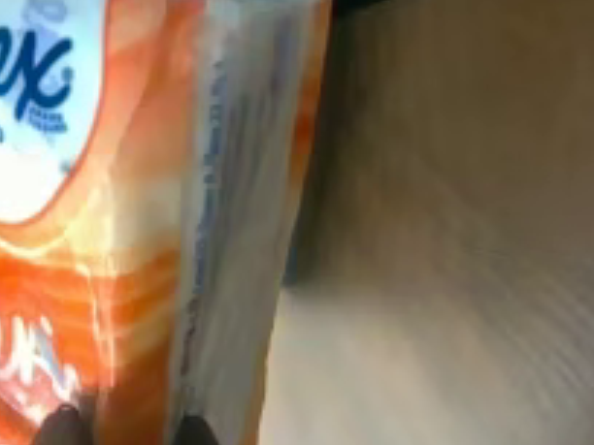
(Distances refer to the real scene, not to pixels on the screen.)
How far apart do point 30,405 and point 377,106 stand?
432 mm

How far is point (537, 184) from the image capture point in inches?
14.11

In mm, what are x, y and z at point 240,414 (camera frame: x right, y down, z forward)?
(-7, 23, 118)

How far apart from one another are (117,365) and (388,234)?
41.6cm

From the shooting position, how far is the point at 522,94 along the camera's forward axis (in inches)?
14.58

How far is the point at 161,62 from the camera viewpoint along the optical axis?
8.1 cm

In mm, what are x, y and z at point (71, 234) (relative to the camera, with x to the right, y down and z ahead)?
(-21, 1, 88)

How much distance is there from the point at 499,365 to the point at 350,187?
0.630 ft

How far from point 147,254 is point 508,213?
30.7 centimetres

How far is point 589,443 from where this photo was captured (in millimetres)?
327

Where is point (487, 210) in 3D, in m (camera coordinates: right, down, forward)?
(0.073, -0.006, 0.395)

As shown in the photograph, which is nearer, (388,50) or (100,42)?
(100,42)

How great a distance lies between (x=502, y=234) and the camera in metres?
0.385

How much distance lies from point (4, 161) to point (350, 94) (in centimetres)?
48.0

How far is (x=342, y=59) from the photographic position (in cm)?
57.3

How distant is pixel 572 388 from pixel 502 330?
0.050 meters

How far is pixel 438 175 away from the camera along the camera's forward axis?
0.442m

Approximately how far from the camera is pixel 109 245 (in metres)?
0.086

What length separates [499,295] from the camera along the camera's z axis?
15.23 inches
